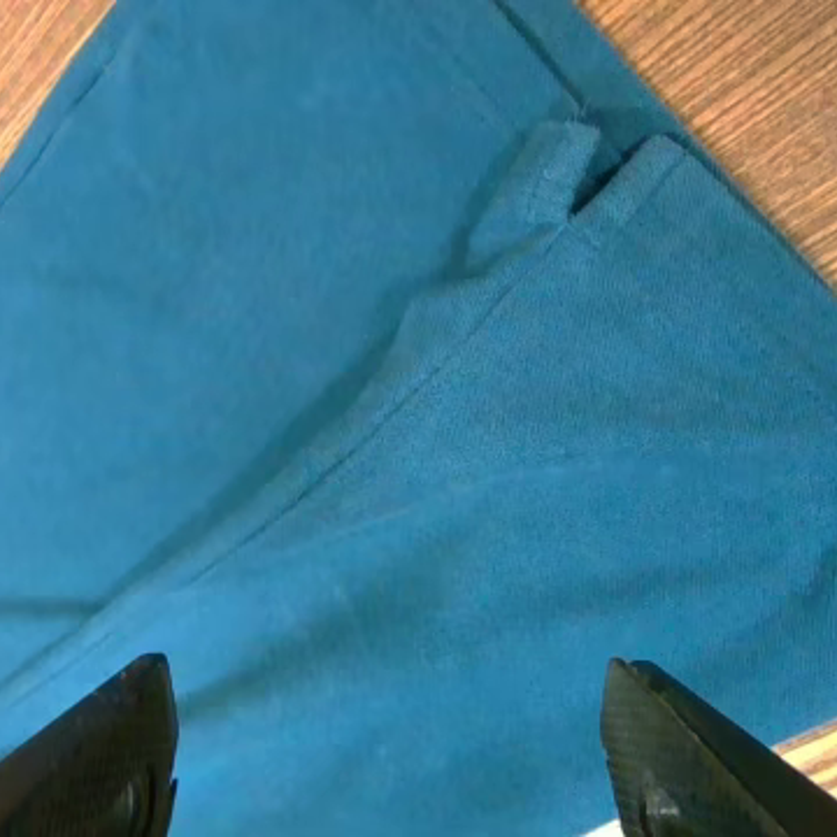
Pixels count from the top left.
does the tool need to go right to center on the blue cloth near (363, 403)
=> nope
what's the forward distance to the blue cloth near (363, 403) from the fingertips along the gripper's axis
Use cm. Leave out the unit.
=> 16.1
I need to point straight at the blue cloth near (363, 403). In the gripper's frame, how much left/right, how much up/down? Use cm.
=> left by 1.5, down by 3.0
